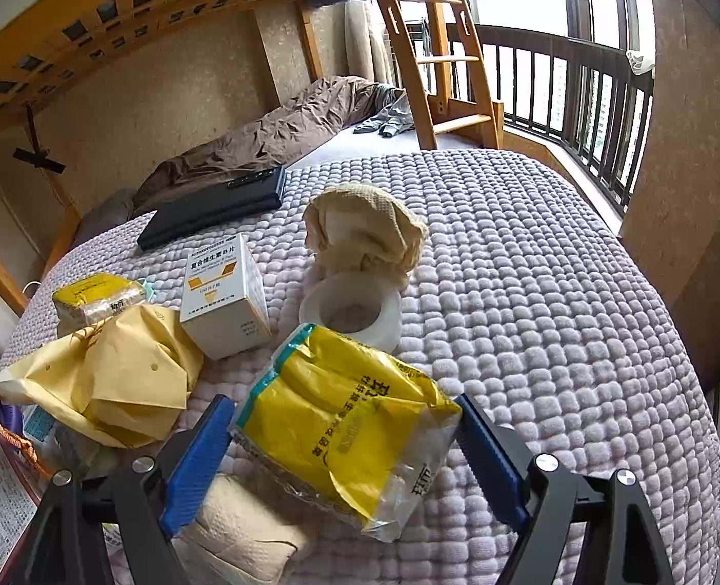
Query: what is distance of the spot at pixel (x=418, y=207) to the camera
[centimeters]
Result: The spot at pixel (x=418, y=207) sits about 23.0 centimeters away.
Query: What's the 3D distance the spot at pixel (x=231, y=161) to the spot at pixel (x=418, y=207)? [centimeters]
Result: Approximately 148.4 centimeters.
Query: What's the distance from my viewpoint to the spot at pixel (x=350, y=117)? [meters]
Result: 1.665 meters from the camera.
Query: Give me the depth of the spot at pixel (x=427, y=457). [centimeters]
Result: The camera is 9.1 centimeters from the spot at pixel (x=427, y=457).
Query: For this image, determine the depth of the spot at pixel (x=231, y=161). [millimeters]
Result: Close to 1401 millimeters.
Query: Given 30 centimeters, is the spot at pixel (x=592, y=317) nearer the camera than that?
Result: yes
